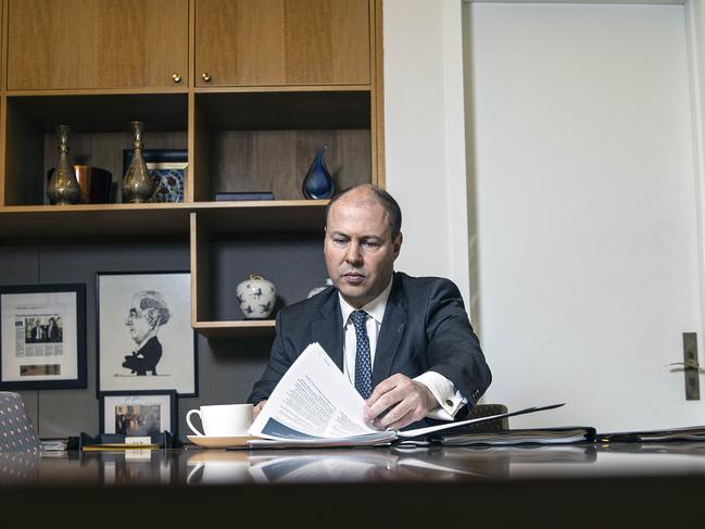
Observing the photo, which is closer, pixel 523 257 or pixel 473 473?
pixel 473 473

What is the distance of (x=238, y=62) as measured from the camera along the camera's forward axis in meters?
3.15

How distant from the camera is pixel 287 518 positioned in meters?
0.22

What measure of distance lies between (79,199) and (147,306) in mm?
486

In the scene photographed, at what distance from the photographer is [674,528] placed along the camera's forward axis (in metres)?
0.22

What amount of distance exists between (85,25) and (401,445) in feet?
8.08

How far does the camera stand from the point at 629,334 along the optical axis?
11.0 ft

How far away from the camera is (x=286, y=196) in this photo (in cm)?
346

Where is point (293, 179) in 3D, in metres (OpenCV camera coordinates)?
(-0.22, -0.31, 3.48)

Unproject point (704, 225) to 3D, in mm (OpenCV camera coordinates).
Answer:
(1233, -137, 3311)

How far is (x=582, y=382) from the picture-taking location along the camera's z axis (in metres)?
3.32

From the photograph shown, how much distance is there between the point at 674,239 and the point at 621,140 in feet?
1.32

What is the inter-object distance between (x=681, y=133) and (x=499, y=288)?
88 cm

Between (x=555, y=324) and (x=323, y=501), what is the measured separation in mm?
3208

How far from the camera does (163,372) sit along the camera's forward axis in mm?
3412

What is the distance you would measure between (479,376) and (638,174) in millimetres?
1692

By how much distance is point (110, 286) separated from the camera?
3.45 meters

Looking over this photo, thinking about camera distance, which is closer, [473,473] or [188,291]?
[473,473]

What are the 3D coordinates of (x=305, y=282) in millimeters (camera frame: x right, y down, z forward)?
(-170, 67, 3432)

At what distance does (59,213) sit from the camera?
3.10 meters
